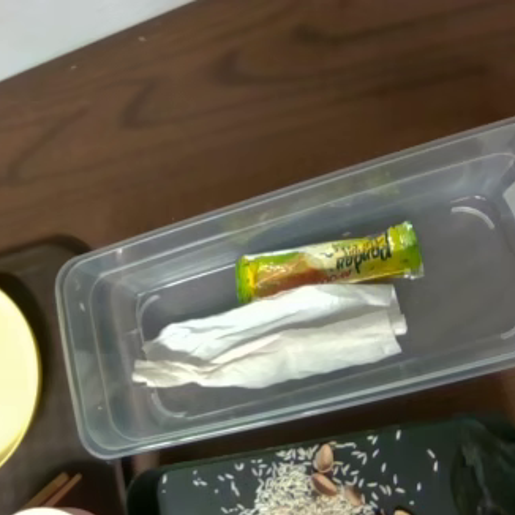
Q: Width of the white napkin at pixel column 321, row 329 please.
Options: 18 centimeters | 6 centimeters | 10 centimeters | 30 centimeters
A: 6 centimeters
